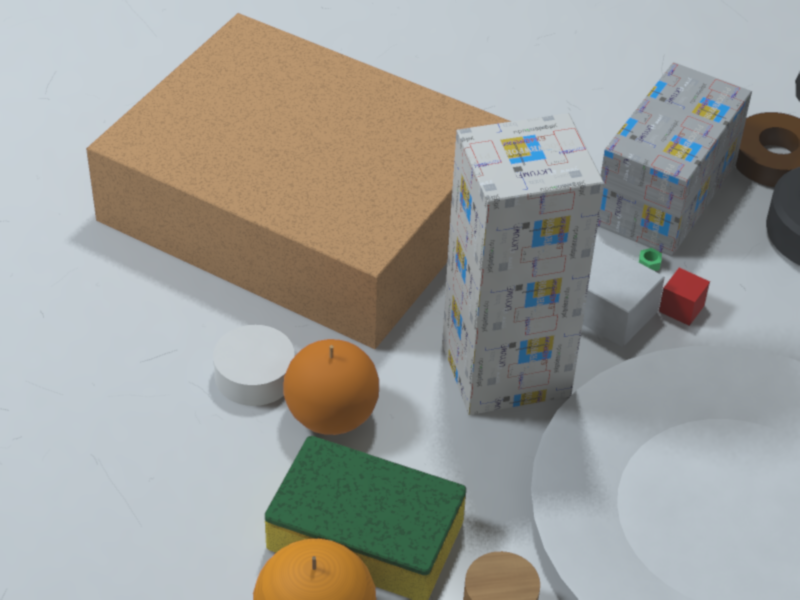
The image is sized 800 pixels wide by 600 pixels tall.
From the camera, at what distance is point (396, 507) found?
3.465ft

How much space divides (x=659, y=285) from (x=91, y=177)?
419mm

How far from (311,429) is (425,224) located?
16.9 centimetres

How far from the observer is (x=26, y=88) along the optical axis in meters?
1.383

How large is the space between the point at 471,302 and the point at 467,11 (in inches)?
17.88

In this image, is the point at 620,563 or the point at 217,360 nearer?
the point at 620,563

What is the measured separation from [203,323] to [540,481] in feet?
0.899

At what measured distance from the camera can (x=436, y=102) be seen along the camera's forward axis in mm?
1271

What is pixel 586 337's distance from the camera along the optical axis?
1210 mm

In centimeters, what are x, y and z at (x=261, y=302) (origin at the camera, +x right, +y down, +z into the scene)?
(-10.0, 0.2, 122.4)

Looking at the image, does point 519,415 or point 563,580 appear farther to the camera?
point 519,415

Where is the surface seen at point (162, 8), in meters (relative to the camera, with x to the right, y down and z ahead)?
(-0.204, -0.251, 1.463)

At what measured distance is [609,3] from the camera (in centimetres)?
148.6

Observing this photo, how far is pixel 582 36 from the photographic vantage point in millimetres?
1452

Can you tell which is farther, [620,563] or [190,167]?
[190,167]

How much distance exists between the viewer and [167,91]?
4.170ft

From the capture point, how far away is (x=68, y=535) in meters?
1.079
